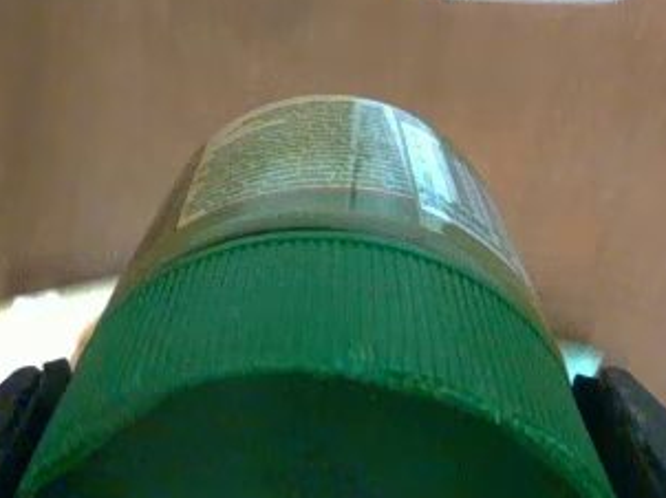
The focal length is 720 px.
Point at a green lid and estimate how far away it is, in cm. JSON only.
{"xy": [320, 395], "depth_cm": 6.8}
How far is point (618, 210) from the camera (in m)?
0.277
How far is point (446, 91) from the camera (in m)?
0.312
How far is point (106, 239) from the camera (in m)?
0.381
